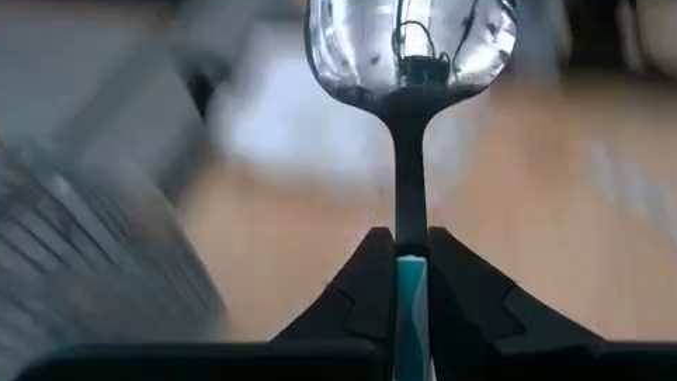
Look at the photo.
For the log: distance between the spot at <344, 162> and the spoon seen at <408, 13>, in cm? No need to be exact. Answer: The distance from the spot at <344, 162> to the spoon seen at <408, 13> is 31 centimeters.
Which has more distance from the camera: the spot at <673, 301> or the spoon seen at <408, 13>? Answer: Out of the spoon seen at <408, 13> and the spot at <673, 301>, the one further from the camera is the spot at <673, 301>.
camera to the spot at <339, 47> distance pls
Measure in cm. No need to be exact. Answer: From where the picture was taken, the spot at <339, 47> is about 10 centimeters away.
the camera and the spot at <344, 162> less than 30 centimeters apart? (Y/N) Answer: N
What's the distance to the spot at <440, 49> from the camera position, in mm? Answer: In camera coordinates, the spot at <440, 49> has a depth of 91 millimeters.
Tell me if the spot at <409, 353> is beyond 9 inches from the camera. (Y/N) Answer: N
